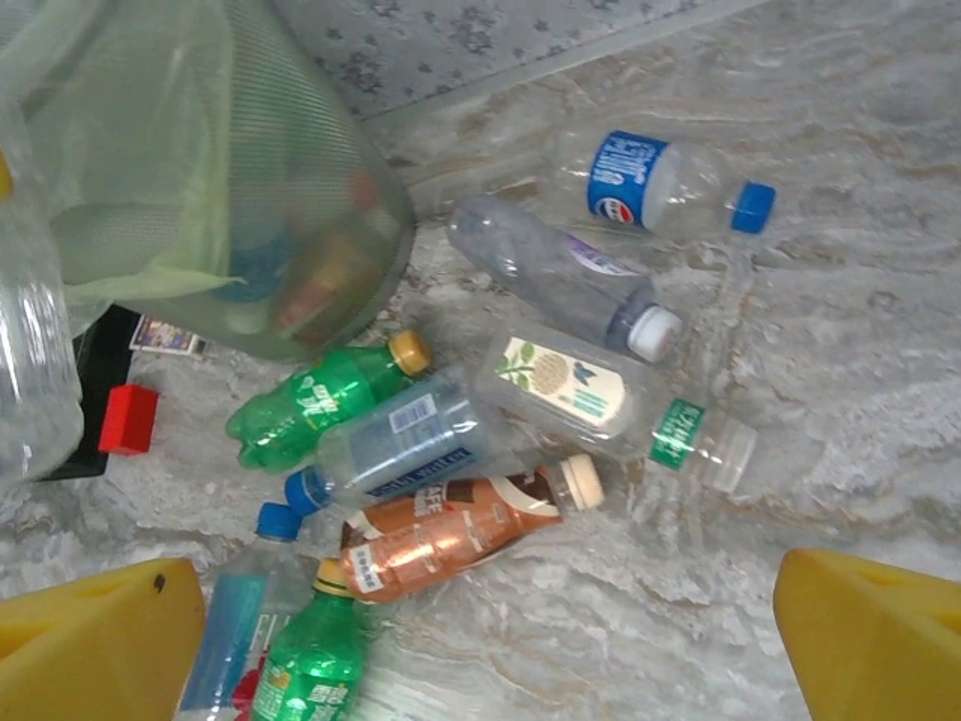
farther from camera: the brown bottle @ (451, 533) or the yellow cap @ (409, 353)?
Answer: The yellow cap.
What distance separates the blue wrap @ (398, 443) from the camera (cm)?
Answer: 37.6cm.
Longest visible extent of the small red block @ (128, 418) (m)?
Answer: 0.067m.
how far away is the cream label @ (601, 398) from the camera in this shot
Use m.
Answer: 0.332m.
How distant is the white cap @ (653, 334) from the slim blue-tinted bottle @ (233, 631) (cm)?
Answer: 33.9cm.
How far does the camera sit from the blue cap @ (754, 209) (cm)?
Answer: 35.6cm.
